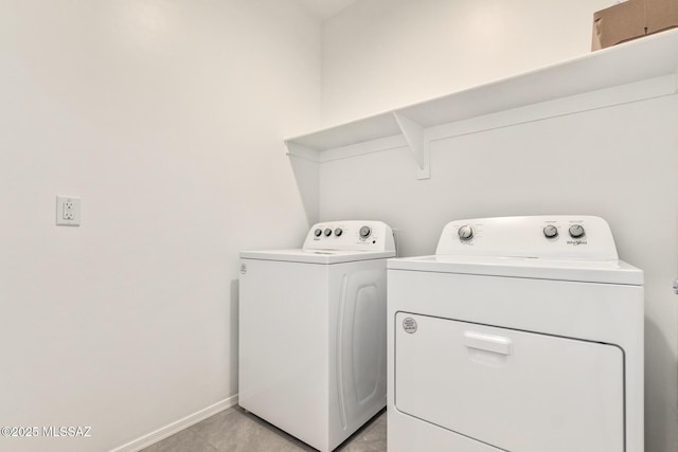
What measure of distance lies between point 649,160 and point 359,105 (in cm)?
150

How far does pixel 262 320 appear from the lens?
152cm

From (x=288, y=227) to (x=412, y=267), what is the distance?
3.58 feet

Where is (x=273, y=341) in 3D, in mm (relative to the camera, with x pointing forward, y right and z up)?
(1470, -303, -536)

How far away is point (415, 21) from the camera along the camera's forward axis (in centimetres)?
187

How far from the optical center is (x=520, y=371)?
2.95 feet

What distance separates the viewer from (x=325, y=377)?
1283mm

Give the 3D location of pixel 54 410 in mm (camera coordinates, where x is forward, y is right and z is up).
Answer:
(1138, -1023, -663)

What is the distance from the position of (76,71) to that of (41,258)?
0.71 meters

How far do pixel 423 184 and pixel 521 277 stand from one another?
3.14 ft

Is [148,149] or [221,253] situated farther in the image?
[221,253]

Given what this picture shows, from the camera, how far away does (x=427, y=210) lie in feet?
5.79

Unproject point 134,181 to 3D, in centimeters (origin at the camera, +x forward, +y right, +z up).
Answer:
(134, -87, 19)

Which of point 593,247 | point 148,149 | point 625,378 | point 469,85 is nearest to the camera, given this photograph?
point 625,378

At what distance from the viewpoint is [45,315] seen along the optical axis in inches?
43.9

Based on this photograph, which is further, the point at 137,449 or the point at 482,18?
the point at 482,18

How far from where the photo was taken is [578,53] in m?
1.36

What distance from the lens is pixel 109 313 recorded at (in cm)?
126

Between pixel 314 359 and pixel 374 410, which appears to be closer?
pixel 314 359

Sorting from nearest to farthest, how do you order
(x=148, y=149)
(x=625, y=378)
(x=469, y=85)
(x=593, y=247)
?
(x=625, y=378), (x=593, y=247), (x=148, y=149), (x=469, y=85)

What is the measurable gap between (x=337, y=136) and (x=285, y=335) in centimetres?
119

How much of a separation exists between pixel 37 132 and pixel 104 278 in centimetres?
57

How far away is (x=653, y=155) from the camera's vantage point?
121 centimetres
